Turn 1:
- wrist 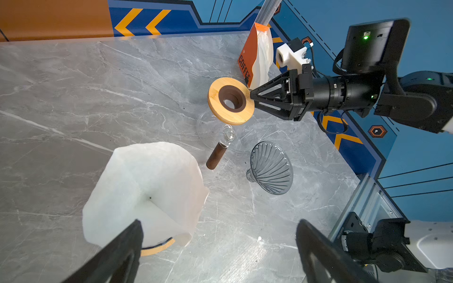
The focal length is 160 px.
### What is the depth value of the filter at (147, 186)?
approx. 0.213 metres

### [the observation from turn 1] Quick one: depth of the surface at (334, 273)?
approx. 0.067 metres

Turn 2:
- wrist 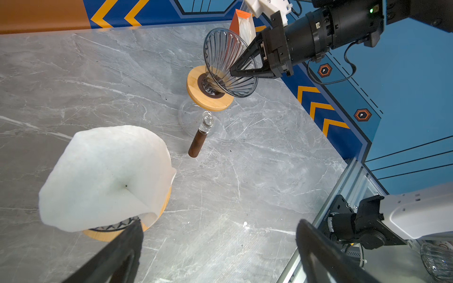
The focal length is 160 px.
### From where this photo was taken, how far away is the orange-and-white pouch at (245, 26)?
approx. 0.471 metres

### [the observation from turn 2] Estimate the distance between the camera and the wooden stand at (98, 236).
approx. 0.187 metres

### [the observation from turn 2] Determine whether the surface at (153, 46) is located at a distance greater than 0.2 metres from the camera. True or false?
true

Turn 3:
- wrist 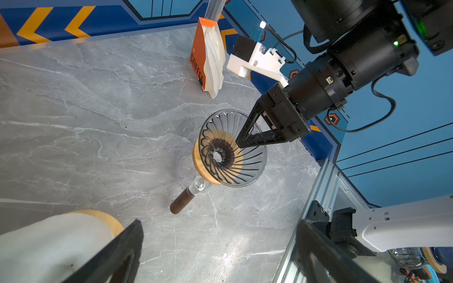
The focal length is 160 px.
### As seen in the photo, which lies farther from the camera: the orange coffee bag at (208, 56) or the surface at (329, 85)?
the orange coffee bag at (208, 56)

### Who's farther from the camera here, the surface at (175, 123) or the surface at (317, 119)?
the surface at (317, 119)

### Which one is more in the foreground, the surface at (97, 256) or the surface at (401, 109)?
the surface at (97, 256)

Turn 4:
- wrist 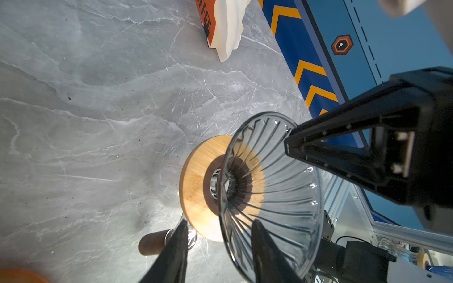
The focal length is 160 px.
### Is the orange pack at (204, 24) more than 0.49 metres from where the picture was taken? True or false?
false

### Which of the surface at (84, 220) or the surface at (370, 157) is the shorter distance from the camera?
the surface at (370, 157)

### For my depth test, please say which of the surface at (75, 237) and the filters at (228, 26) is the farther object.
the filters at (228, 26)

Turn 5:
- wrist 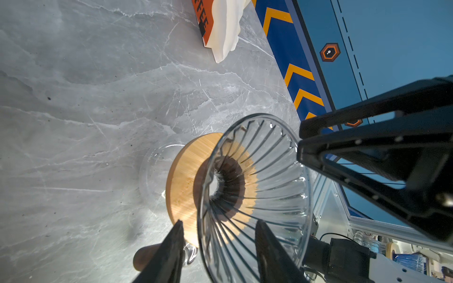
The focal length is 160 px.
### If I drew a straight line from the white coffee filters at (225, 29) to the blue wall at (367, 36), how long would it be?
approx. 0.353 metres

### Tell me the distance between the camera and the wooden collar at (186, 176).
approx. 0.133 metres

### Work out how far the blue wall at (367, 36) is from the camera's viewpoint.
approx. 0.369 metres

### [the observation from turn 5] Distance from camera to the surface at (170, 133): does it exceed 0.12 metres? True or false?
true

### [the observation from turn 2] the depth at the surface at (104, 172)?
approx. 0.196 metres

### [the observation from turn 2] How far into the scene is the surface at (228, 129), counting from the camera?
approx. 0.444 metres

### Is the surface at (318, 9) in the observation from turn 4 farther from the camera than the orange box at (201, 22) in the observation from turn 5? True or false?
true

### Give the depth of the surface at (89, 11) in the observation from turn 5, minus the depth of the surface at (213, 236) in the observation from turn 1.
-0.111 metres

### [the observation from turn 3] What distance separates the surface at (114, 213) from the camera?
approx. 0.289 metres

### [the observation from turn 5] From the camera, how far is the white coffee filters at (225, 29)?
approx. 0.267 metres

